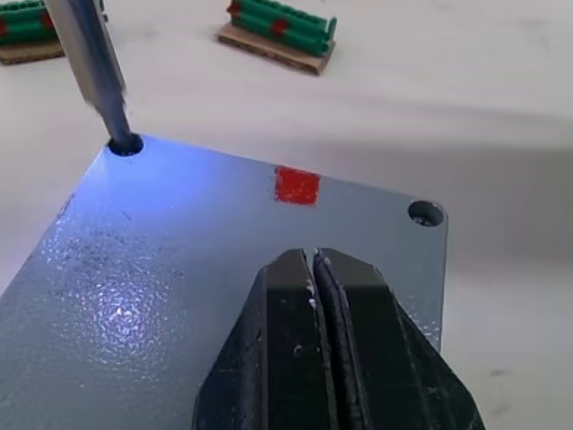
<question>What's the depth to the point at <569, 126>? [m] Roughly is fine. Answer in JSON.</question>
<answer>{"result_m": 0.24}</answer>
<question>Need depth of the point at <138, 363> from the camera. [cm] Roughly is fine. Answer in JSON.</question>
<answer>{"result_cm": 9}</answer>
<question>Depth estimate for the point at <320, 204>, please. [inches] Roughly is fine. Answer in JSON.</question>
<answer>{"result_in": 5}</answer>
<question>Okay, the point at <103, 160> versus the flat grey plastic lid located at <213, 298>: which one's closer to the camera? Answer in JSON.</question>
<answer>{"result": "flat grey plastic lid located at <213, 298>"}</answer>
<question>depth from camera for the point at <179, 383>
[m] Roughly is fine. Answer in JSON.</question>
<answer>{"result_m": 0.09}</answer>
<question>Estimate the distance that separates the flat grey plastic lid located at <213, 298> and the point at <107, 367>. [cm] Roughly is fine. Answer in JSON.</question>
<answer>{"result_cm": 2}</answer>
